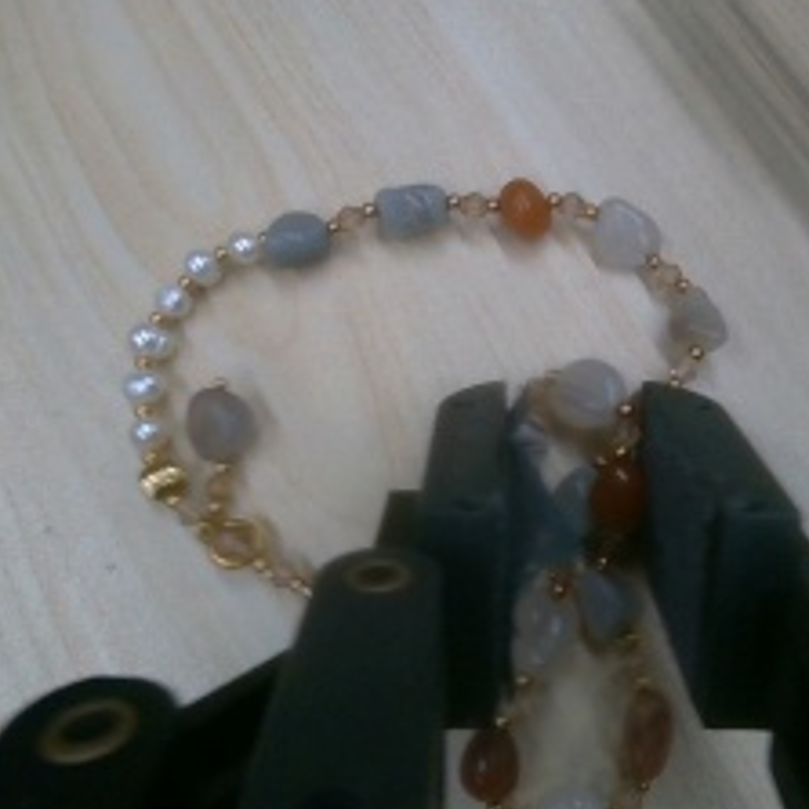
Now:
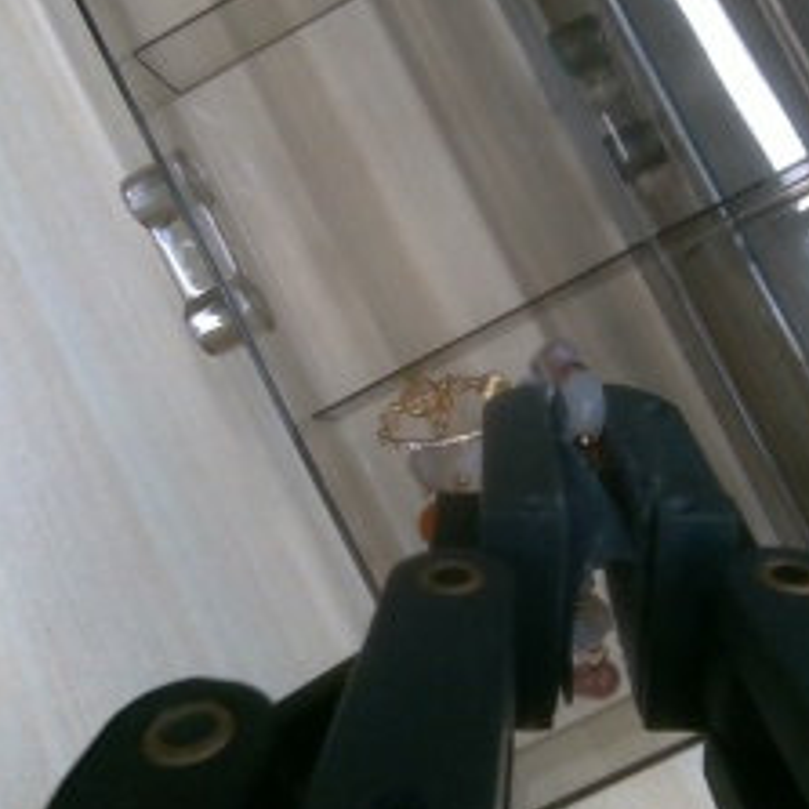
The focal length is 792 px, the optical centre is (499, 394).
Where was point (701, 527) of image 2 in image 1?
on the gripper
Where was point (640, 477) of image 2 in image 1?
on the gripper
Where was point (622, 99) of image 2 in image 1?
out of view
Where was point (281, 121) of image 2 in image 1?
out of view
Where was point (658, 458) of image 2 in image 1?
on the gripper
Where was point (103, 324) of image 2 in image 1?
[551, 72]
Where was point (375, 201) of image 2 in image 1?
out of view
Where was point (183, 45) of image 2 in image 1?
out of view
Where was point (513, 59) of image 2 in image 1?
out of view
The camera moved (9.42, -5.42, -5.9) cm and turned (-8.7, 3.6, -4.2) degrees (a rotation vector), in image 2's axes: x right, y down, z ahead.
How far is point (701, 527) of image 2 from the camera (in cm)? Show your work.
In image 1: it moves with the camera, so can't triangulate
Depth by eye ≈ 7.6 cm
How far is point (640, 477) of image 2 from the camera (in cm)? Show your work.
In image 1: it moves with the camera, so can't triangulate
Depth by eye ≈ 8.3 cm
